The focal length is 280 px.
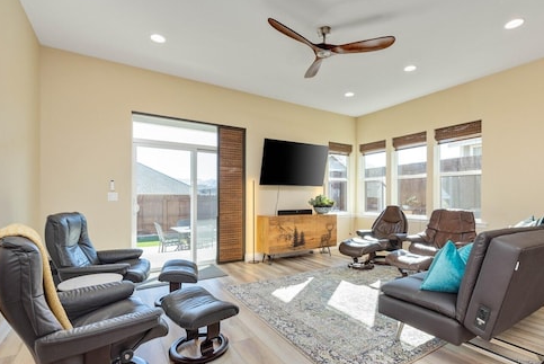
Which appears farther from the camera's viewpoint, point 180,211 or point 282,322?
point 180,211

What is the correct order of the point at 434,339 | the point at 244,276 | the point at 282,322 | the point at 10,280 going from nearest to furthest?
the point at 10,280, the point at 434,339, the point at 282,322, the point at 244,276

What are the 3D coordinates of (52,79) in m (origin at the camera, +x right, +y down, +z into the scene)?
(-2.64, -1.23, 3.78)

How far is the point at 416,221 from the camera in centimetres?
493

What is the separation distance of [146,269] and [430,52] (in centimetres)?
410

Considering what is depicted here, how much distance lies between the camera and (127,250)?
320cm

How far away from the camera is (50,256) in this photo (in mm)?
2711

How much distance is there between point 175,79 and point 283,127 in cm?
199

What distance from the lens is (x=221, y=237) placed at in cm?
480

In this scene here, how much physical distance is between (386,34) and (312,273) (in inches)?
126

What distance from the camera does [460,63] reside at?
3.70 metres

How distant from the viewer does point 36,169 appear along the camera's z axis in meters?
3.54

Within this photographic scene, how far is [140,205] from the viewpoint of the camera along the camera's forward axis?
4402 mm

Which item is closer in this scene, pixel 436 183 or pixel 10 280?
pixel 10 280

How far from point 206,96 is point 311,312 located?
11.9 ft

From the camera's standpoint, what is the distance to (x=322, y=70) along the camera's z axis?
408 cm

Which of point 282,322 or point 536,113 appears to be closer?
point 282,322

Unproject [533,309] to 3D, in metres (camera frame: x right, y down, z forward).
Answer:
(1.84, 0.89, 1.78)

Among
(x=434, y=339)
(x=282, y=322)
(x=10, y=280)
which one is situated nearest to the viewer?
(x=10, y=280)

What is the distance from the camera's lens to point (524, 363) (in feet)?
4.69

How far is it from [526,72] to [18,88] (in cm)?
585

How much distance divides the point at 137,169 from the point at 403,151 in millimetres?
4693

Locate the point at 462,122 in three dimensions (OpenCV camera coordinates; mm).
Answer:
(3077, -947, 4362)
